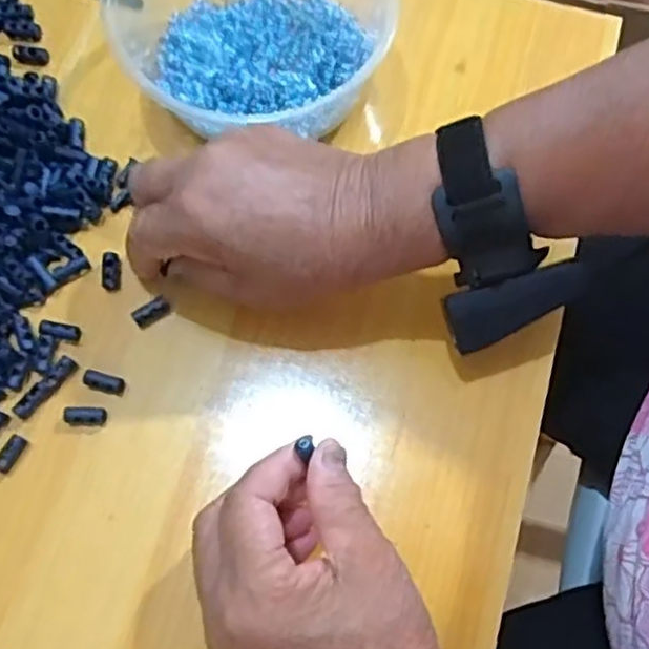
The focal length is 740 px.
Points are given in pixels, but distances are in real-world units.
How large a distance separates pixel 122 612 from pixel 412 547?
0.14m

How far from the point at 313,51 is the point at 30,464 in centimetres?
26.2

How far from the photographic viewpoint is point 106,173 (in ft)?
1.35

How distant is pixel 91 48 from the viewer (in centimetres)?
45.0

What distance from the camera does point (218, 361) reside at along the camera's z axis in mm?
378

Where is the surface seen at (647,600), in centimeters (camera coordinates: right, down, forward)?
(13.6, 11.6, 29.2)

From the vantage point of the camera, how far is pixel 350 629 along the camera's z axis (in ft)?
0.88

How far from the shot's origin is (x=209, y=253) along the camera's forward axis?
0.33 m

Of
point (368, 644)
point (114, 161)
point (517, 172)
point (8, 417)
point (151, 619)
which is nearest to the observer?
point (368, 644)

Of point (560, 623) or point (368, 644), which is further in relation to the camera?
point (560, 623)

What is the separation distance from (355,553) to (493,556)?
87 mm

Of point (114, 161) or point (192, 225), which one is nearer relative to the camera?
point (192, 225)

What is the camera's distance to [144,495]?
35.7 cm

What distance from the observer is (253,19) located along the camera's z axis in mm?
438

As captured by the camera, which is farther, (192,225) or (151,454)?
(151,454)

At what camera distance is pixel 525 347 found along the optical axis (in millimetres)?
366

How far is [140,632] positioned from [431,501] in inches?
5.71

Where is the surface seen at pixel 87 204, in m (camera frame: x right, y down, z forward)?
(-0.121, -0.061, 0.408)

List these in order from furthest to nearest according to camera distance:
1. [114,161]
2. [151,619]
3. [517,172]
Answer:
1. [114,161]
2. [151,619]
3. [517,172]

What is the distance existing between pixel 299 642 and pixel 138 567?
0.11 metres

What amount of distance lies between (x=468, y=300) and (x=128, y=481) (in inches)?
7.17

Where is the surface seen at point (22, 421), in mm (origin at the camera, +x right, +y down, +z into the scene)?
(-144, 48, 372)

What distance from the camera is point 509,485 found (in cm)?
35.1
